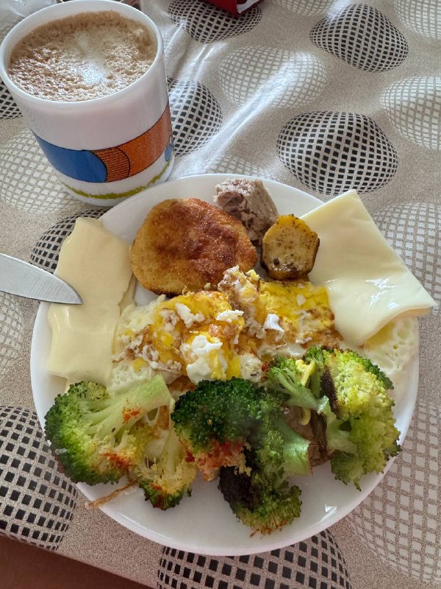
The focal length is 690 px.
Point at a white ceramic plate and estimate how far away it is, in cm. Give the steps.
Pixel: (207, 501)
Endpoints: (134, 198), (257, 551)
Span in pixels = sqrt((257 - 134)^2 + (551 - 198)^2) = 374 px
Actual span ≈ 21.4 cm
Depth = focal length * actual span / span in pixels = 690 * 21.4 / 374 = 39.5 cm
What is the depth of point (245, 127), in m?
0.603
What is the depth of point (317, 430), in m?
0.405
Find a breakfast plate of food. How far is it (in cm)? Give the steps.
Pixel: (228, 363)
Endpoints: (48, 439), (416, 280)
Span in pixels = sqrt((416 - 48)^2 + (439 - 280)^2) = 401 px
Actual span ≈ 24.5 cm
Depth = focal length * actual span / span in pixels = 690 * 24.5 / 401 = 42.2 cm
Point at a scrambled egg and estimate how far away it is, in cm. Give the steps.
Pixel: (221, 331)
Endpoints: (115, 353), (329, 309)
Span in pixels = sqrt((329 - 115)^2 + (353 - 309)^2) = 218 px
Actual span ≈ 13.6 cm
Depth = focal length * actual span / span in pixels = 690 * 13.6 / 218 = 43.0 cm
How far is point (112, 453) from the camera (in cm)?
39.2
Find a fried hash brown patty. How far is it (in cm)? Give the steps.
Pixel: (189, 247)
Endpoints: (130, 255), (246, 236)
Span in pixels = sqrt((246 - 130)^2 + (255 - 236)^2) = 118 px
Actual span ≈ 8.0 cm
Depth = focal length * actual span / span in pixels = 690 * 8.0 / 118 = 46.8 cm
